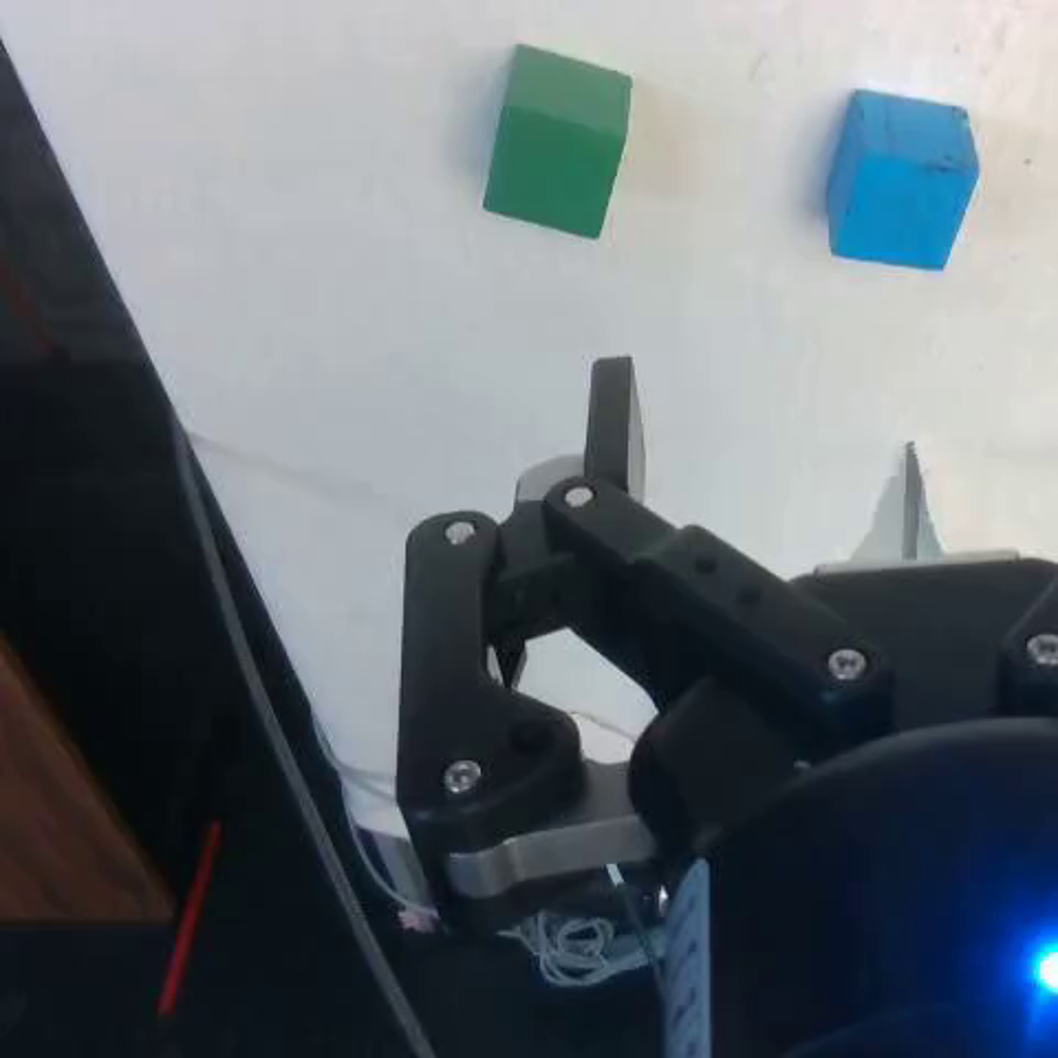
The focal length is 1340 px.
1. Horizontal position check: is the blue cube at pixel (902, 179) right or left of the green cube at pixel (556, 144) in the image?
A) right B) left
A) right
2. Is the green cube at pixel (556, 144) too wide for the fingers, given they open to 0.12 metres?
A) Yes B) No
B) No
